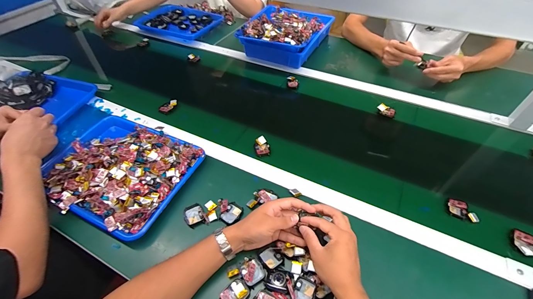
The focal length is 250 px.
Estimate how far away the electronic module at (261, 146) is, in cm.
64.2
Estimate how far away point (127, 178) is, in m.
0.557
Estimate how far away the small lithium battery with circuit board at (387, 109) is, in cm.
72.3
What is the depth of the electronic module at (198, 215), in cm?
52.9
